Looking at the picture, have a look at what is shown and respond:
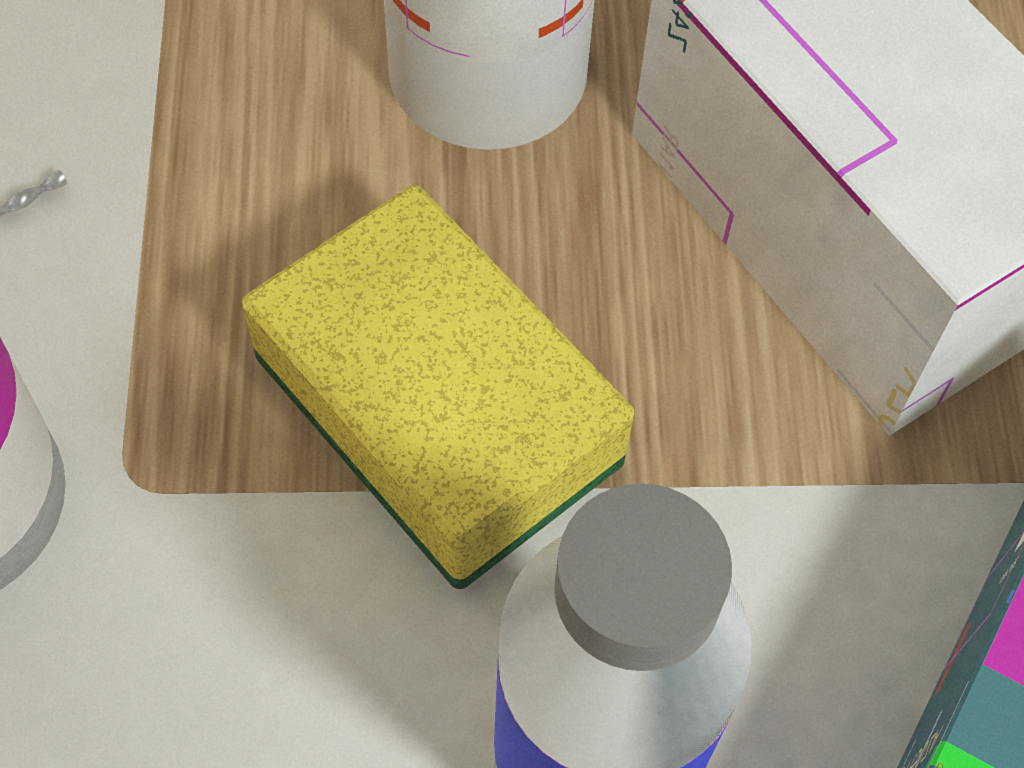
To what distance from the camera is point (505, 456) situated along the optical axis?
39.7cm

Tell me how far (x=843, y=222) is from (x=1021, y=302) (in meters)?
0.050

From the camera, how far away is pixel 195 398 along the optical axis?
438mm

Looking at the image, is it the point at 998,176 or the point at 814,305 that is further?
the point at 814,305

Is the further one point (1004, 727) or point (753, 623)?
point (753, 623)

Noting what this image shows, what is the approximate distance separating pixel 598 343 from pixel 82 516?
14.5 centimetres

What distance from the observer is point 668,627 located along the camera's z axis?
0.274 meters

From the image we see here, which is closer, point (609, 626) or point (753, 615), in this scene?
point (609, 626)

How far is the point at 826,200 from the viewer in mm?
402

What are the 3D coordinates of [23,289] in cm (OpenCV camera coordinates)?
(-13.6, -2.6, 45.3)

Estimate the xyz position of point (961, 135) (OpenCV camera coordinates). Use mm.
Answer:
(109, -60, 396)

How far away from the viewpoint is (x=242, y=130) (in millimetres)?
479

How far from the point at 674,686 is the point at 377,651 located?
131 mm

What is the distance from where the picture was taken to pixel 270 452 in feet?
1.415

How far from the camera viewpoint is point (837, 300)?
1.389 ft

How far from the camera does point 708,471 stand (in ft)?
1.416
